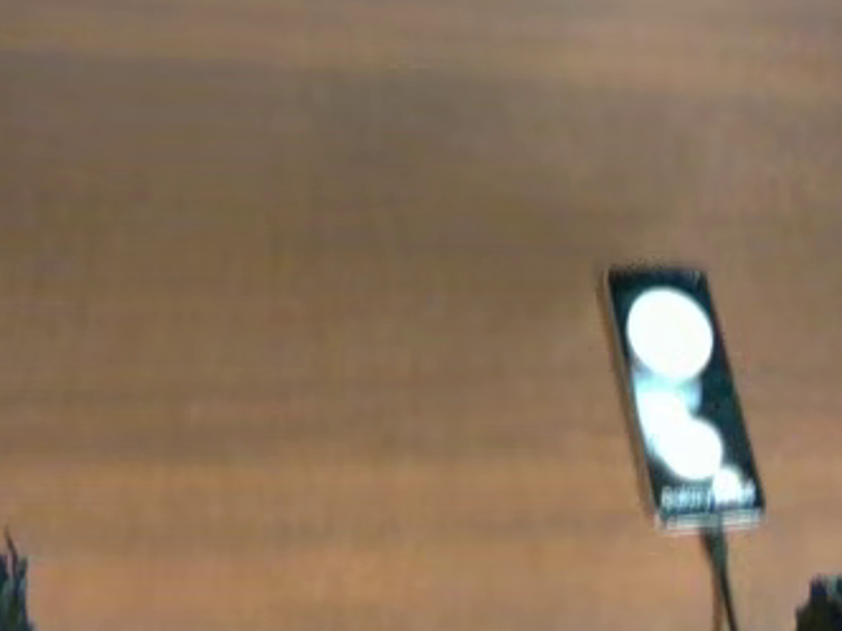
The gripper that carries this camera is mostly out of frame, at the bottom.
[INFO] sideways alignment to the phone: 15 cm to the right
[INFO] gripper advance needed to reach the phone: 37 cm
